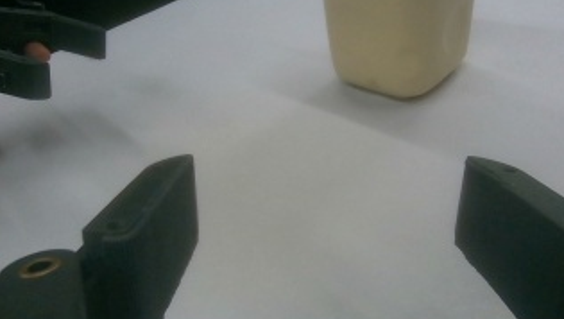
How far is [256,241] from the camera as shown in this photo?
20.6 centimetres

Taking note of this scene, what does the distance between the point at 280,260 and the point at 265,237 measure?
0.02 m

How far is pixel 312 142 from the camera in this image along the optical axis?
261 mm

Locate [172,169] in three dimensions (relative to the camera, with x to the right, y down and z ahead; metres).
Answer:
(-0.024, 0.002, 0.088)

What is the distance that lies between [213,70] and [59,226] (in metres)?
0.19

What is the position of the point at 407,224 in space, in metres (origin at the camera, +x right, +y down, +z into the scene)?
(0.064, 0.033, 0.196)

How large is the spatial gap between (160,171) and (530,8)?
39.7 cm

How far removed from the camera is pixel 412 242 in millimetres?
188

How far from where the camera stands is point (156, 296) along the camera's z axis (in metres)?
0.07

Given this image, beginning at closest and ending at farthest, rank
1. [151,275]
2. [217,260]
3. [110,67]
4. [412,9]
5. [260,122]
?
[151,275] → [217,260] → [412,9] → [260,122] → [110,67]

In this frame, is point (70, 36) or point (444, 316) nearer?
point (444, 316)

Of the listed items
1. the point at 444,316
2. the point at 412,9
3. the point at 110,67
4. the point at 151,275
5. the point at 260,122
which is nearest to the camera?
the point at 151,275

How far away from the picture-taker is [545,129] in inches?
9.01

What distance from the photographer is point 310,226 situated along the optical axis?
0.679ft

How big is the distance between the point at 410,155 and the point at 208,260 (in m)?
0.13

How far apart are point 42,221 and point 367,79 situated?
0.24 meters

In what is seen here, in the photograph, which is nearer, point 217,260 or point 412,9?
point 217,260

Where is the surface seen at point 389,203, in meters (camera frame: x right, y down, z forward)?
(0.058, 0.024, 0.209)

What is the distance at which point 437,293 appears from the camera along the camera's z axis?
6.55 inches

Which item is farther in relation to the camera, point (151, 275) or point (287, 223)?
point (287, 223)

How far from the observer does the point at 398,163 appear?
9.08 inches

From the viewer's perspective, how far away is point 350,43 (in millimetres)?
271

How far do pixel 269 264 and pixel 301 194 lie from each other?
0.05 m
